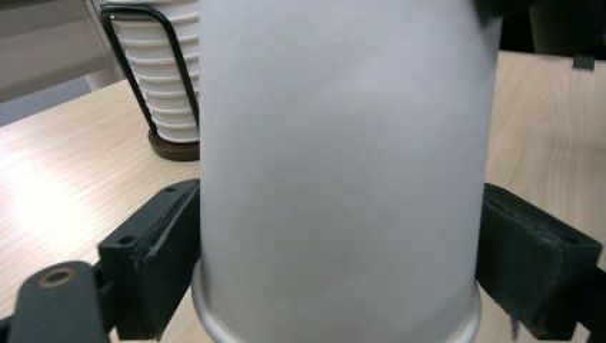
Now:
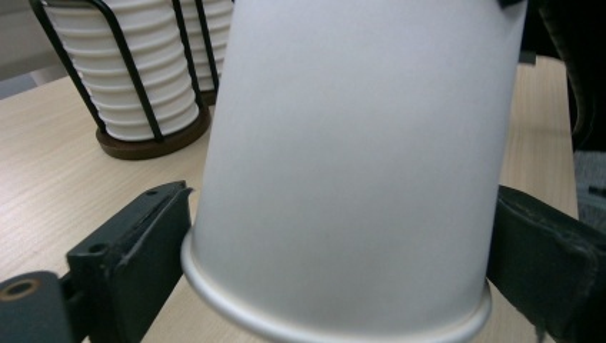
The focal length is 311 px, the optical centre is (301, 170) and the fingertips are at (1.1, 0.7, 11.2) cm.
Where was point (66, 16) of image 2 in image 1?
[130, 28]
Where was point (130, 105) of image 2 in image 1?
[181, 109]
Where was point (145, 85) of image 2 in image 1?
[195, 90]
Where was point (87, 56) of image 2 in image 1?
[146, 64]
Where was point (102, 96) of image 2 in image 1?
[156, 101]
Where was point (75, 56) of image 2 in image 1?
[135, 64]
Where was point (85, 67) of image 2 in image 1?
[143, 75]
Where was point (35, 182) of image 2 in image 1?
[95, 178]
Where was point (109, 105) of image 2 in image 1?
[162, 109]
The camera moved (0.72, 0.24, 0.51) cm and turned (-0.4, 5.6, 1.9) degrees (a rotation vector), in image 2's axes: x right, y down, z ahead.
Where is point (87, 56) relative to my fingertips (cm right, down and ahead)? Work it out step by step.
In image 1: (146, 64)
Lens distortion: small
Without the rotation = (146, 64) rotated by (0.4, -5.6, -1.9) degrees = (102, 61)
Shift in x = 102 - 87 = 15 px
Pixels from centre = 102 - 301 = -199 px
Depth = (focal length * move right - pixels from centre * move ahead) / shift = (311 * 0.72 - (-199) * 0.51) / 15 = (223.92 - (-101.49)) / 15 = 325.41 / 15 = 21.7 cm
Right of the camera ≈ -15.1 cm
Down from the camera ≈ -8.1 cm
From the fingertips = (right, down, depth) - fingertips = (-15.1, -8.1, 21.7) - (1.1, 0.7, 11.2) = (-16.2, -8.8, 10.5) cm
Between the fingers? no
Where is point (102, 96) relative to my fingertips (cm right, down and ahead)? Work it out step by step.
In image 1: (156, 101)
Lens distortion: small, but there's too little parallax to triangulate reliably
Depth by eye ≈ 23.5 cm
Right of the camera ≈ -15.2 cm
Down from the camera ≈ -5.7 cm
From the fingertips = (right, down, depth) - fingertips = (-15.2, -5.7, 23.5) - (1.1, 0.7, 11.2) = (-16.3, -6.4, 12.3) cm
Between the fingers? no
